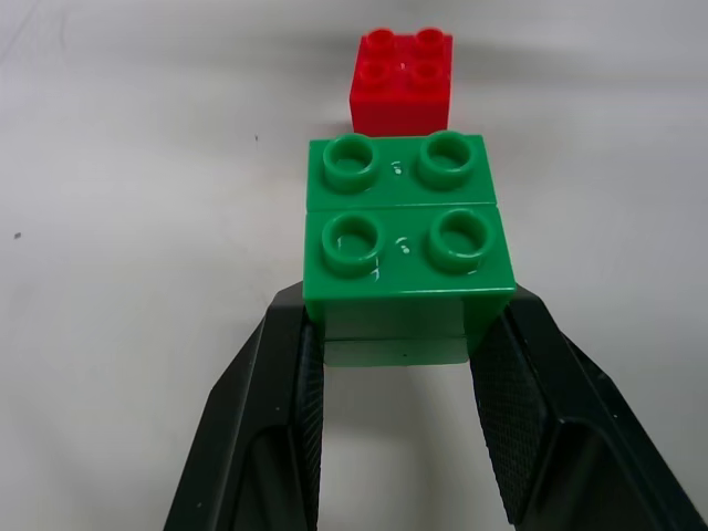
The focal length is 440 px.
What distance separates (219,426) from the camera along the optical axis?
0.201 feet

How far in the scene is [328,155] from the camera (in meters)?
0.09

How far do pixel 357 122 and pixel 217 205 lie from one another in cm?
5.7

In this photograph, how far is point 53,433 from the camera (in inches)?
4.75

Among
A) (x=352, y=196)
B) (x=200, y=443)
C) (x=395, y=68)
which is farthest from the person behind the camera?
(x=395, y=68)

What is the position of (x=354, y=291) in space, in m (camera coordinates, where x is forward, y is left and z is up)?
(0.071, 0.000, -0.004)

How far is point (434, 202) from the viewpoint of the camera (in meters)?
0.08

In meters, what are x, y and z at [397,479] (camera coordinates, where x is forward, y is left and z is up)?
(0.103, -0.010, -0.050)

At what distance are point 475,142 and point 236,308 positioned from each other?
86 mm

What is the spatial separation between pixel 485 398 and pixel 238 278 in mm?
86

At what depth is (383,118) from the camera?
0.454 ft

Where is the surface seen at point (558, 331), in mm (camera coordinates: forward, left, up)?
(70, -33, -10)

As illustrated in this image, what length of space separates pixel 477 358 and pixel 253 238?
0.285 feet

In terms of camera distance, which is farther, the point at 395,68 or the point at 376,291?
the point at 395,68

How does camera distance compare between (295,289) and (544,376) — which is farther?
(295,289)

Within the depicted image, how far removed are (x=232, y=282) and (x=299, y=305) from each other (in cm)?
6.5

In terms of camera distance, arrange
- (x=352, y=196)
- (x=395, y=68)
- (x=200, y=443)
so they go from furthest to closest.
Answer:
(x=395, y=68), (x=352, y=196), (x=200, y=443)

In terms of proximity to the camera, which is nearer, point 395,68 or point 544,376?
point 544,376

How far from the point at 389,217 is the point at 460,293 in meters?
0.02

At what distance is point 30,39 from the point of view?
0.22 metres

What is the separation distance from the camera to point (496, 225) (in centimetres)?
7.8

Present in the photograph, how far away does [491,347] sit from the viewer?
0.08 m

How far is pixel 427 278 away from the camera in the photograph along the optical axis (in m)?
0.07
